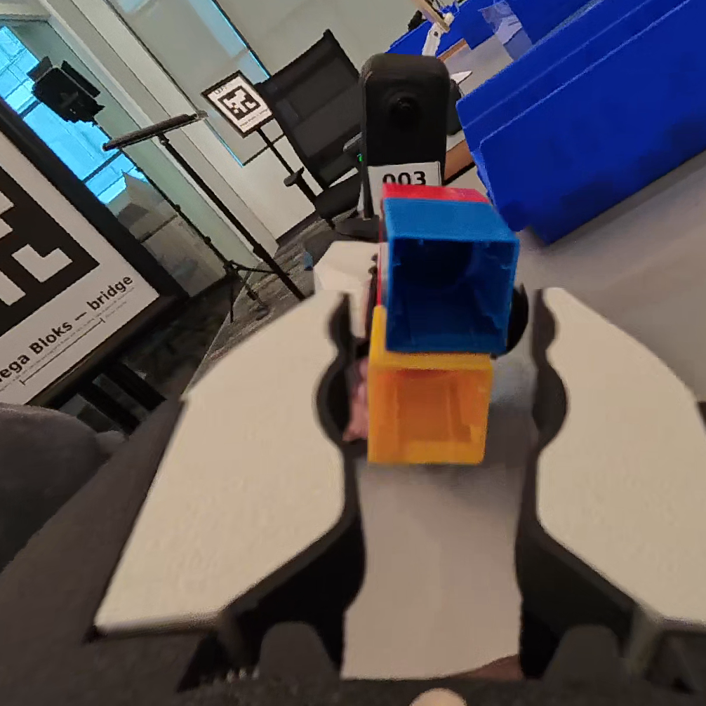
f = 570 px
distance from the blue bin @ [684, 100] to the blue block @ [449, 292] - 32.5 centimeters
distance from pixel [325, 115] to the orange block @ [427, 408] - 272.9 centimeters
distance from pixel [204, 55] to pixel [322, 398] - 548.1 centimeters
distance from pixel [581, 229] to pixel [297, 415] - 38.7 centimeters
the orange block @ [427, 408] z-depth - 15.7 centimeters
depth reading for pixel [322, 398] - 9.6 centimeters
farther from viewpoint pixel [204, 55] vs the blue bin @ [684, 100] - pixel [204, 55]
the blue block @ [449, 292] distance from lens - 16.1 centimeters
